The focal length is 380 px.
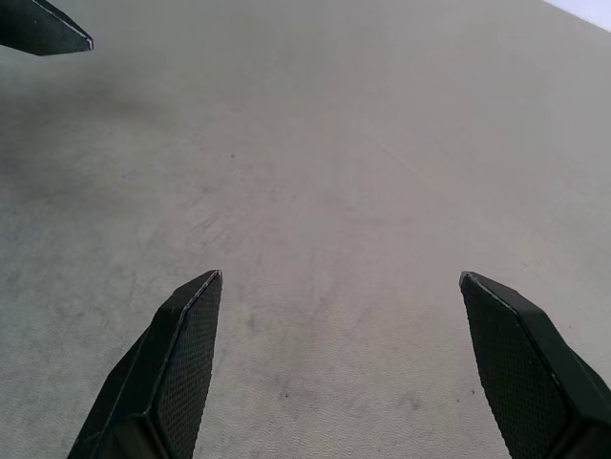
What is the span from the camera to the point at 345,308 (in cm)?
19.0

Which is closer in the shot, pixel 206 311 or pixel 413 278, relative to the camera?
pixel 206 311

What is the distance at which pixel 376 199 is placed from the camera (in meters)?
0.25

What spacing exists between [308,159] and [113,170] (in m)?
0.13

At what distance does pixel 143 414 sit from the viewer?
0.197ft

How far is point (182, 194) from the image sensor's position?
230 mm

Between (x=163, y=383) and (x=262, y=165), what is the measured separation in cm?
20.1

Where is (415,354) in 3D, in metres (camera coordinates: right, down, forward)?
(0.055, 0.061, 0.179)

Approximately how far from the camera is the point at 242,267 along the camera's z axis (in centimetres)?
20.0

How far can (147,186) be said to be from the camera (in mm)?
231

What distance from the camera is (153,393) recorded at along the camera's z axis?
0.06 m

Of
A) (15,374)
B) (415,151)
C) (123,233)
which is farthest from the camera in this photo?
(415,151)

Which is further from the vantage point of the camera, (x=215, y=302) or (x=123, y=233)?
(x=123, y=233)

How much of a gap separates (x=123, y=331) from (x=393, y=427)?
127 millimetres

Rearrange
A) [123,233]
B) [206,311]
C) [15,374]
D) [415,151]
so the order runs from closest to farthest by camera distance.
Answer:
[206,311] → [15,374] → [123,233] → [415,151]

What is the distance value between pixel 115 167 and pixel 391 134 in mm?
199

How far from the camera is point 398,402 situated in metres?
0.17

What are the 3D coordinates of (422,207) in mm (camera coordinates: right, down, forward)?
(80, -13, 248)

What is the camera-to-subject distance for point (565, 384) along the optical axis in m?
0.06

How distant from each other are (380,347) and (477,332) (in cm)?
9.1

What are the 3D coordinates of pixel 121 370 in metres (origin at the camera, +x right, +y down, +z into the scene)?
(-0.033, 0.026, 0.069)

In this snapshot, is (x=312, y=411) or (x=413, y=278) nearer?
(x=312, y=411)

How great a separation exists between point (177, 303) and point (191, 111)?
0.23 meters
